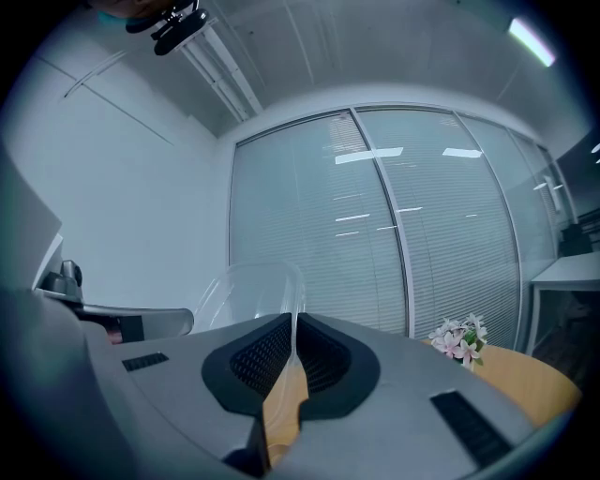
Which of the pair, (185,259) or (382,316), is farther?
(185,259)

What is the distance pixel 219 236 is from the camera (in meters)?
0.884

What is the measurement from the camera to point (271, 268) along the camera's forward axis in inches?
31.26

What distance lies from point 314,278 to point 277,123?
116.8cm

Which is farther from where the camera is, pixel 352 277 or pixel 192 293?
pixel 192 293

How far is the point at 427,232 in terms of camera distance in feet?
1.938

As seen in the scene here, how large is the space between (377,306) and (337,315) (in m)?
0.206

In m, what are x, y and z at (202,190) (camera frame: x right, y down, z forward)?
(-0.753, -0.422, 0.955)

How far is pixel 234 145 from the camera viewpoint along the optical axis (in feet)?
3.254

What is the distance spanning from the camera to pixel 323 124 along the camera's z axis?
0.835 metres

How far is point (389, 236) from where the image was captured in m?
0.653

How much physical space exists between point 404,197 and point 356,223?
1.031ft

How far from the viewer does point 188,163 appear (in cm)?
81.0

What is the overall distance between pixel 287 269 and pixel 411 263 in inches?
25.61

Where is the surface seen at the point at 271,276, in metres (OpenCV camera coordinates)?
(-0.155, 0.182, 0.788)

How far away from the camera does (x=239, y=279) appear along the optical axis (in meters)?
0.829

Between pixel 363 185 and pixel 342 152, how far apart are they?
0.264m

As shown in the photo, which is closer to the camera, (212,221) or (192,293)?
(192,293)

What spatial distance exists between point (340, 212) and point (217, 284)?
34.71 inches

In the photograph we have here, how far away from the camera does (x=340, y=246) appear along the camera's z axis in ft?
2.340

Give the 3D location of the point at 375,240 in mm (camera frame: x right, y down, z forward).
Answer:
(393, -19, 671)
